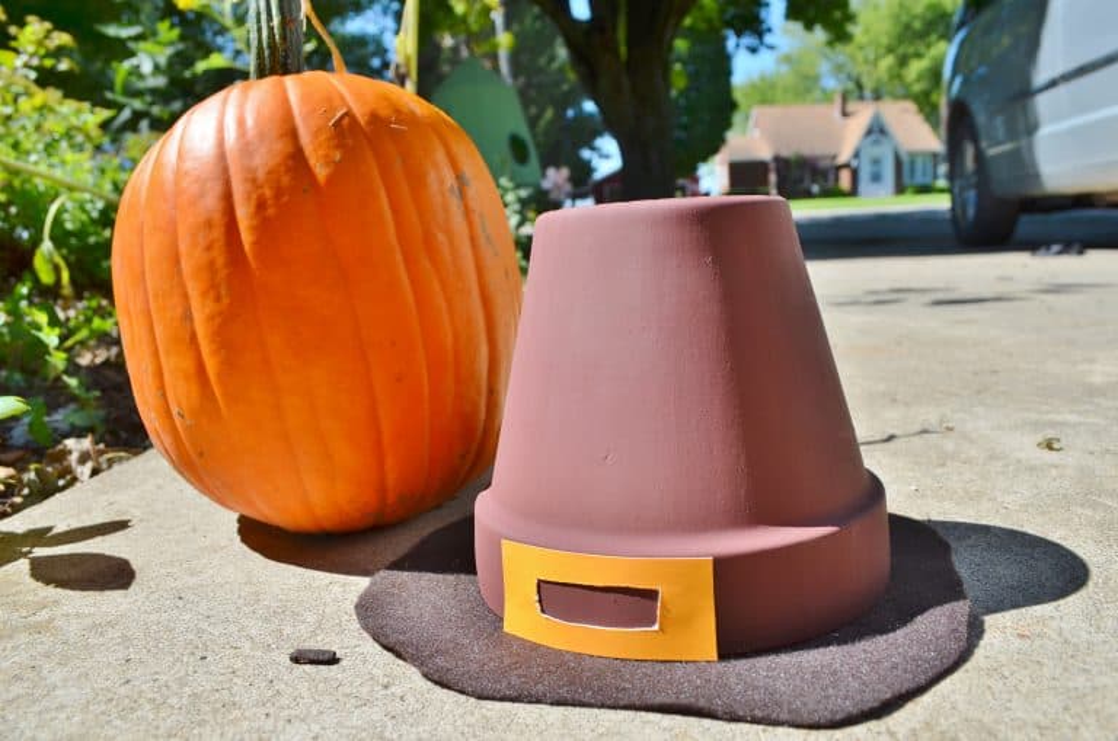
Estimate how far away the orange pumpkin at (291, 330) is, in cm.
52.2
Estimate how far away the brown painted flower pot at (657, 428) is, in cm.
40.8
